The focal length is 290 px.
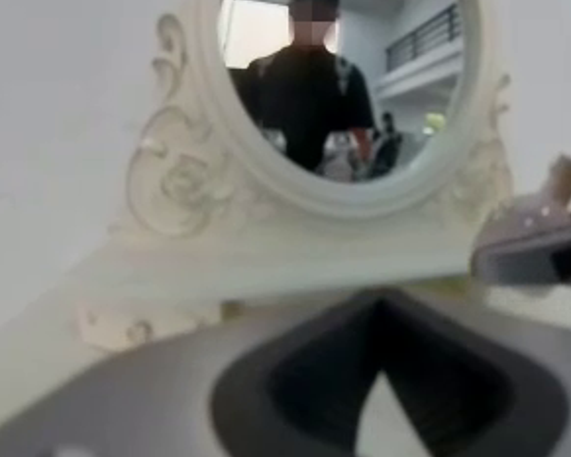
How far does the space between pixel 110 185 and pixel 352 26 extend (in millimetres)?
435

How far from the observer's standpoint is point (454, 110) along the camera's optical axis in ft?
1.43

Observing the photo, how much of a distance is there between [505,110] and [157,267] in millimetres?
641

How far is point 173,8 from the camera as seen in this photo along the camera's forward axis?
1.104ft

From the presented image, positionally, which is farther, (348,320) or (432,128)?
(432,128)

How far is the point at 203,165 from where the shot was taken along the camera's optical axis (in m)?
0.40

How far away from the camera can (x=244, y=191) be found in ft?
1.38

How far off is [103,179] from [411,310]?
0.43 m

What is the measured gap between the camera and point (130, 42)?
0.35 metres

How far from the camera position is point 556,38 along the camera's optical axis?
0.40 m

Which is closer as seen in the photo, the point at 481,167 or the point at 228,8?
the point at 228,8

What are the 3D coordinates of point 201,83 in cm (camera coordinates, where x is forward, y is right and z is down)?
(36.8, -12.0, -18.3)

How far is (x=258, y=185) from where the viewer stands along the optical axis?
0.42 m

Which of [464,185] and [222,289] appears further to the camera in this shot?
[464,185]

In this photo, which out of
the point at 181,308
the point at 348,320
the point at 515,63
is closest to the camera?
the point at 348,320

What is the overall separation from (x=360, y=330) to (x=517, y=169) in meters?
0.57

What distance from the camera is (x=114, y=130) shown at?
1.262 feet

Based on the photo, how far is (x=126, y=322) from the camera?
0.33m

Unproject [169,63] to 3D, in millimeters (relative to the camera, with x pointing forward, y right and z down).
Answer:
(360, -165, -206)

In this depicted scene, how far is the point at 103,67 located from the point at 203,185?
0.715ft

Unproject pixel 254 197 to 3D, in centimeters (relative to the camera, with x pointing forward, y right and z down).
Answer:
(42.5, -4.4, -4.3)

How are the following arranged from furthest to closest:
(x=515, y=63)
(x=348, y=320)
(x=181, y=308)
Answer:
1. (x=515, y=63)
2. (x=181, y=308)
3. (x=348, y=320)

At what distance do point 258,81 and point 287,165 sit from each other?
132 mm
